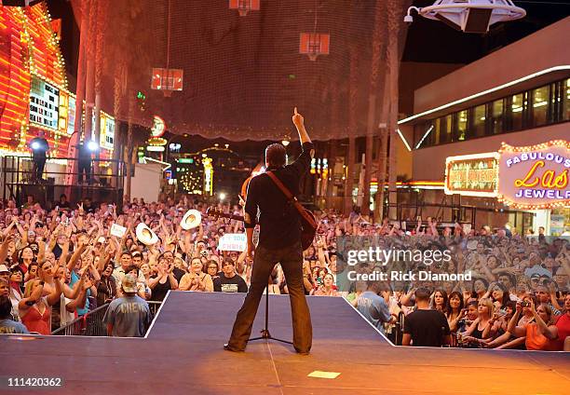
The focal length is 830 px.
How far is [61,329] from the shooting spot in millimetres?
7828

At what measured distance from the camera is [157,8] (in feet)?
69.8

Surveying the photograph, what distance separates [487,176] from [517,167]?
3301 mm

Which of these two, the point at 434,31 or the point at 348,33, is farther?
the point at 434,31

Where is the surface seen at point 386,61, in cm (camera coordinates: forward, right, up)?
(2520, 306, 410)

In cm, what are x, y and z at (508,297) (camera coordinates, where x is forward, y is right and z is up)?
(969, 259, -116)

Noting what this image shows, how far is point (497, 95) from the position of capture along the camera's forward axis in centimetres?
3045

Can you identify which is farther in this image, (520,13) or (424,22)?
(424,22)

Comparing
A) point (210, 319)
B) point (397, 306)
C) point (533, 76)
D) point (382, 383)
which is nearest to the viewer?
point (382, 383)

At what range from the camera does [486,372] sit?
6008 millimetres

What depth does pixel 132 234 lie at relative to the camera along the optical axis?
13.6m

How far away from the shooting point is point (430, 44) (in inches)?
1984

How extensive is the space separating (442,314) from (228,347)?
2620mm

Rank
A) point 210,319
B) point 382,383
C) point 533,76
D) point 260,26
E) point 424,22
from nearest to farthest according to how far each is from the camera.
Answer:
point 382,383 < point 210,319 < point 260,26 < point 533,76 < point 424,22

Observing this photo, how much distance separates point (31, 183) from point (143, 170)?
8.41 m

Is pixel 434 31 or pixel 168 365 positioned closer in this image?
pixel 168 365

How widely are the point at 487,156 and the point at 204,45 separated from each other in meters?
8.17

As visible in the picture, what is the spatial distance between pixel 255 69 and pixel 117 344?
52.3ft

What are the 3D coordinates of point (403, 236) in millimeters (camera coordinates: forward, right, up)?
(15328, 2185, -711)

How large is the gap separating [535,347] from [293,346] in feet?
9.63

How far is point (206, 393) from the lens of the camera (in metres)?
5.07

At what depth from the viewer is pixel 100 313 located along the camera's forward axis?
9820mm

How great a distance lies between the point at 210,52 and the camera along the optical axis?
70.5ft
